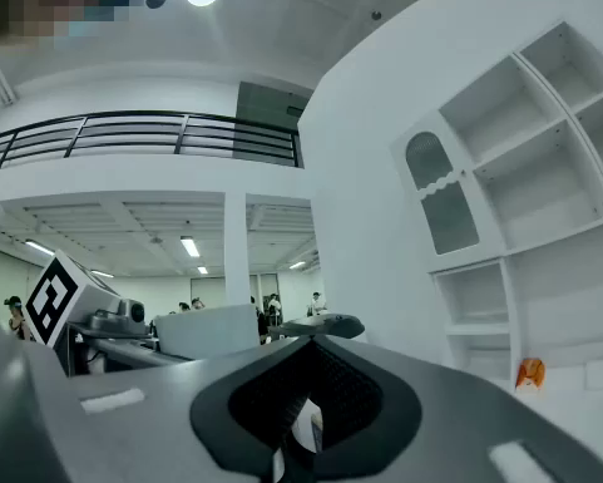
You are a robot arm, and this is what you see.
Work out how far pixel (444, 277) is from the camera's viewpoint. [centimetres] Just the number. 66.7
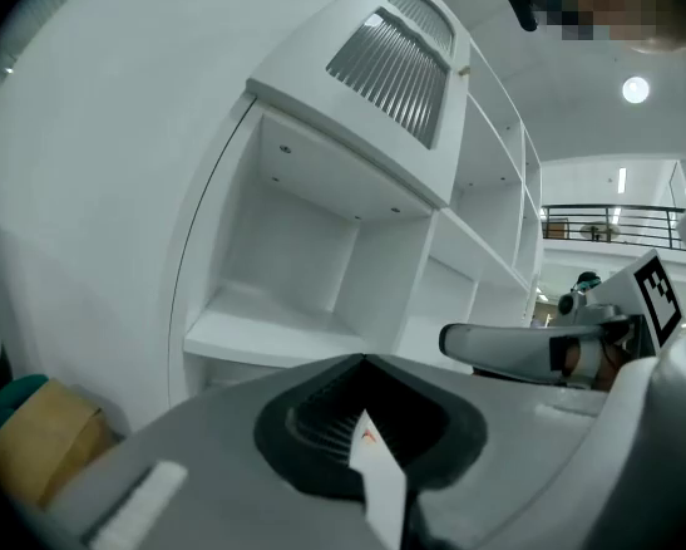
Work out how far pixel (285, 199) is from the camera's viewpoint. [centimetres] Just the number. 37.4
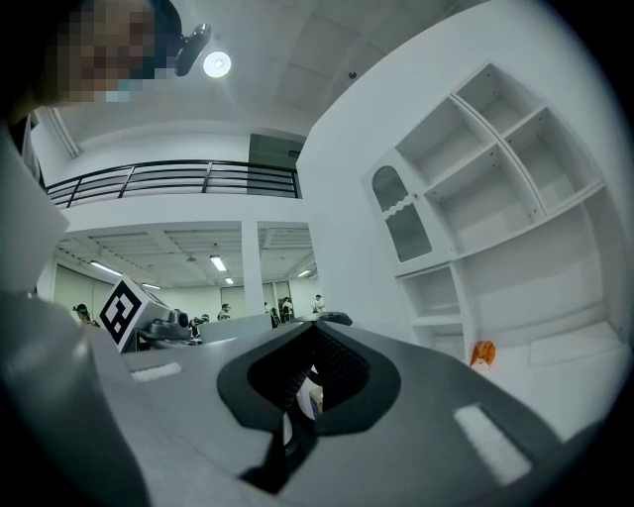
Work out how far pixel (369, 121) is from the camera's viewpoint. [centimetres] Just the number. 101.0
